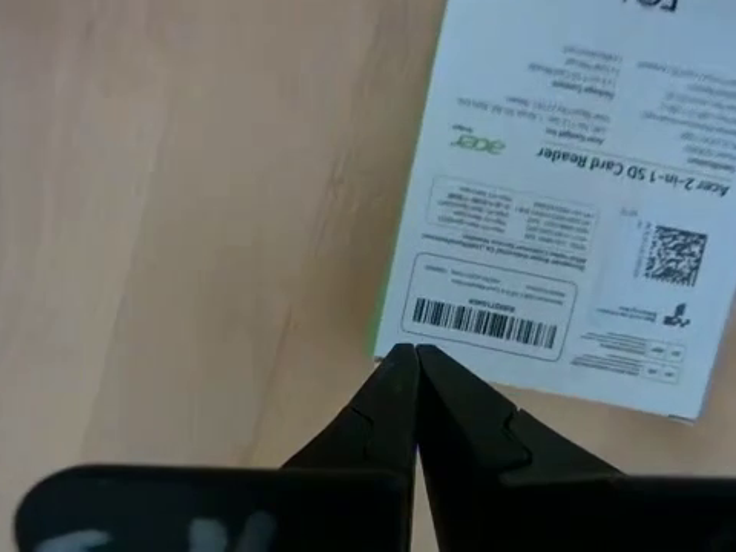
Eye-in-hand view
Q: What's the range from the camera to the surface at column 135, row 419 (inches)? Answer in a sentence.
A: The camera sees the surface at column 135, row 419 at a depth of 5.2 in.
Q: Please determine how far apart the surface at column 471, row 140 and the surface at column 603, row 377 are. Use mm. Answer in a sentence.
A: From the surface at column 471, row 140 to the surface at column 603, row 377 it is 65 mm.
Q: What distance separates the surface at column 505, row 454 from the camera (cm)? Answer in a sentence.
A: The range from the camera to the surface at column 505, row 454 is 6.1 cm.
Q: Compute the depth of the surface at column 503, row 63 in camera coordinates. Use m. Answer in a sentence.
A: Relative to the camera, the surface at column 503, row 63 sits at a depth of 0.115 m.
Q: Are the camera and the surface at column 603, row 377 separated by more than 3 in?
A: yes
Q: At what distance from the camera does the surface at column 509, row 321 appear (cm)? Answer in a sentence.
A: From the viewpoint of this photo, the surface at column 509, row 321 is 11.9 cm away.
